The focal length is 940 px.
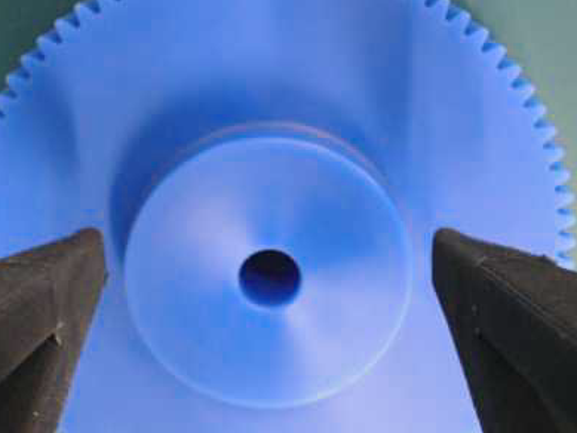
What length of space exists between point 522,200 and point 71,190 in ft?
0.295

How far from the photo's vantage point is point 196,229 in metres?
0.180

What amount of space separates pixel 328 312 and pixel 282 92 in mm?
43

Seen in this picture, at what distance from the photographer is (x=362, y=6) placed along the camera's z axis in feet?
0.584

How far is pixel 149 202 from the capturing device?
17.8 cm

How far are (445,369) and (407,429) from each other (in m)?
0.015

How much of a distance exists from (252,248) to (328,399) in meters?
0.038

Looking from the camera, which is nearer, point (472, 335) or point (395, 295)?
point (472, 335)

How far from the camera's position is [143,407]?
0.639ft

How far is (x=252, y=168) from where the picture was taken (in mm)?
177

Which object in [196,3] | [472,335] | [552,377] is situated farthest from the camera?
[196,3]

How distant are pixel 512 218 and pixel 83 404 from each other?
0.096 metres

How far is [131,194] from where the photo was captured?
185 mm

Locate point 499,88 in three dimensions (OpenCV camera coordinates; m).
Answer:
(0.041, -0.025, 0.183)

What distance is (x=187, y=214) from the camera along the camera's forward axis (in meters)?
0.179

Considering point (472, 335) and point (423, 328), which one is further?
point (423, 328)

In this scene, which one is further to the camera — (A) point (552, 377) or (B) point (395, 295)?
(B) point (395, 295)

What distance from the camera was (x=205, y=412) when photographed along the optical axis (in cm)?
19.6

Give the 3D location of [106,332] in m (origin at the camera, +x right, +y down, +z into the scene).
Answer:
(-0.037, 0.024, 0.193)

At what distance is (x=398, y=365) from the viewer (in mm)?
195

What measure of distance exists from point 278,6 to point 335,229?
1.71 inches

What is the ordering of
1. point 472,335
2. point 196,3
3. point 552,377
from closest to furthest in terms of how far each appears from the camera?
1. point 552,377
2. point 472,335
3. point 196,3

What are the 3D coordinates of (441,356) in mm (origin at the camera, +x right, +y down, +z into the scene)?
(32, 29, 197)
